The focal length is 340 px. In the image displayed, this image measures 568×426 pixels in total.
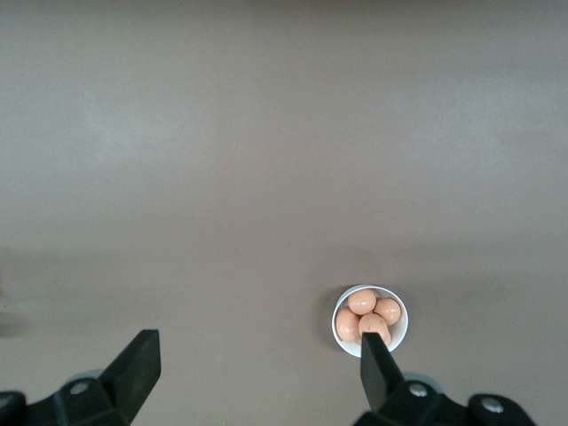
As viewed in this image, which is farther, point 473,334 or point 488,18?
point 473,334

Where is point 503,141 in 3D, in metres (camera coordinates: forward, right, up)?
(0.542, 0.347, 0.116)

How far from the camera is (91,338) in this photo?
0.583 m

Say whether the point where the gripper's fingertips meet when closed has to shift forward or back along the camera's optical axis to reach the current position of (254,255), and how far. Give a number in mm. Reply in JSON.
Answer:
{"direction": "forward", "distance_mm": 401}

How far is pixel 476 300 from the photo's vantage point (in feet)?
1.883

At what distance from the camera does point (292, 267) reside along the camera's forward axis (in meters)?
0.567

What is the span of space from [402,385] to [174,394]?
598mm

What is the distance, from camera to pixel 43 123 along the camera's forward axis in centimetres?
53.9

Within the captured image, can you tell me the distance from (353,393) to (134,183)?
51.3cm

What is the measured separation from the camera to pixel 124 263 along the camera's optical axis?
0.567 m

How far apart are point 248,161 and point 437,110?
12.14 inches

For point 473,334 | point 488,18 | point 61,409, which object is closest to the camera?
point 61,409

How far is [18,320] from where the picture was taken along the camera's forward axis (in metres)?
0.579

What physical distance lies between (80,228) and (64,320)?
0.164 m

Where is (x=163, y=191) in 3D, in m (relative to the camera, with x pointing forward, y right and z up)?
(0.552, -0.197, 0.037)

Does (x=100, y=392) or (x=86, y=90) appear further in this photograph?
(x=86, y=90)

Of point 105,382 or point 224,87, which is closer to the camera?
point 105,382

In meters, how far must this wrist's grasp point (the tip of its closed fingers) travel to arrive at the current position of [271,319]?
0.430

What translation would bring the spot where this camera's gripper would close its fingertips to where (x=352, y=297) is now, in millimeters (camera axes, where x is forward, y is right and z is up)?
(368, 114, -69)

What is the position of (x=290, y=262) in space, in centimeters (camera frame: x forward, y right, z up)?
(56.6, 0.8, -7.9)

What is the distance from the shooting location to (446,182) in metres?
0.550

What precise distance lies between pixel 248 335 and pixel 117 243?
0.876 ft

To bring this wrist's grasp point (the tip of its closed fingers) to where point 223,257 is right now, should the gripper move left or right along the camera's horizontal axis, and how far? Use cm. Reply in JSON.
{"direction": "left", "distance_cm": 9.3}

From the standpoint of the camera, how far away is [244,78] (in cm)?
53.1

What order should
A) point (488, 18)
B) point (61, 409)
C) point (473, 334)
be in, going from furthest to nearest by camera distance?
1. point (473, 334)
2. point (488, 18)
3. point (61, 409)

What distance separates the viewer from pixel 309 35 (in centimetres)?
52.3

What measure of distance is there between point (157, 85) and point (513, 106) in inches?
22.03
